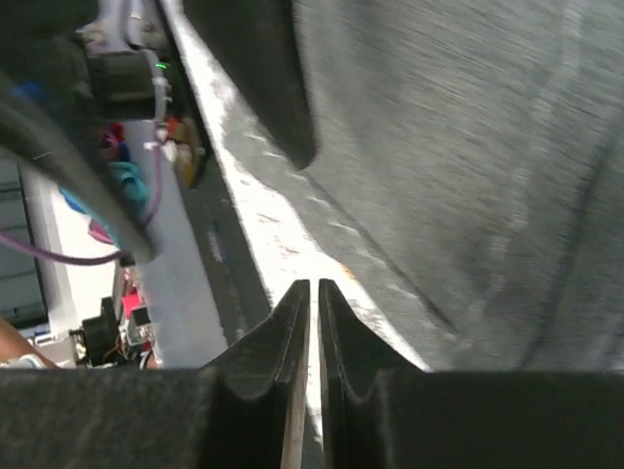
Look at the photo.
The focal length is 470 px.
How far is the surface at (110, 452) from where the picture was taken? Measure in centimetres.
3.1 cm
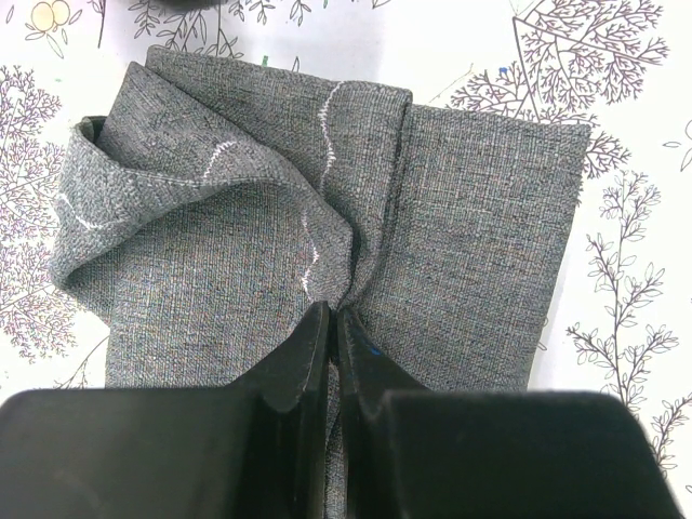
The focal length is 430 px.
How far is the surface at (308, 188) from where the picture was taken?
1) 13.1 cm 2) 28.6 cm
1
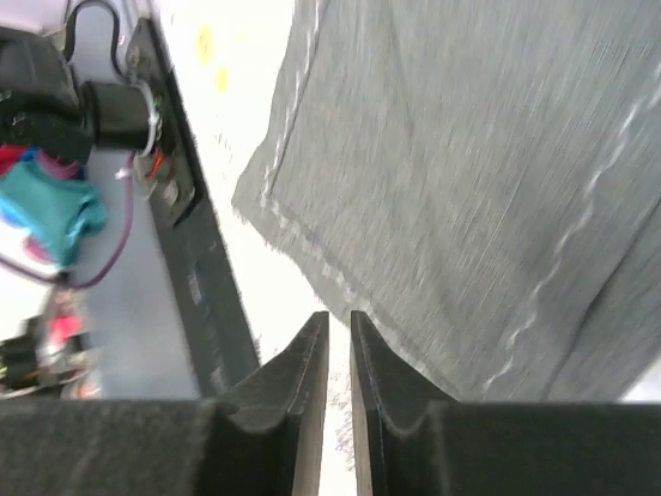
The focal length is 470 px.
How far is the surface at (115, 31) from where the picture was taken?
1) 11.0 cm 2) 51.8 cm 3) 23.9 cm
2
